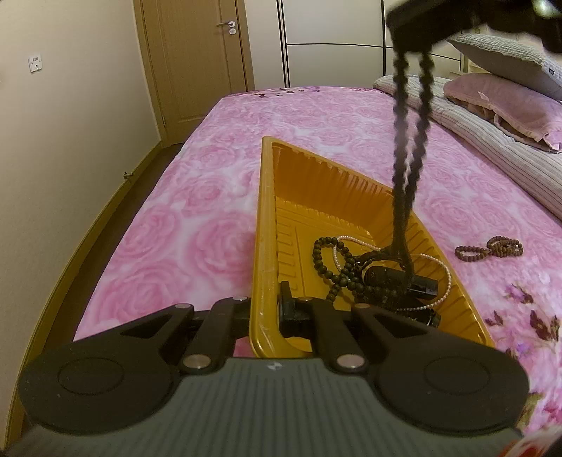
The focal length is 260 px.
camera to the surface at (210, 272) distance pls
283 mm.

I'd like to know the distance between the surface at (245, 309) and the surface at (195, 123).
Around 2278 mm, point to point.

Is the gap between the camera and the surface at (335, 159) smaller than 1000 mm?
yes

Find the distance between the surface at (210, 272) and the surface at (397, 340).
They're about 245 mm apart.

Find the distance between the surface at (397, 340) and the camera.
It's 63 mm away.

Give the depth of the surface at (245, 309) relative to the camera.
105 mm from the camera.

Find the distance between the surface at (195, 123) and the camera.
Depth: 2083 mm.

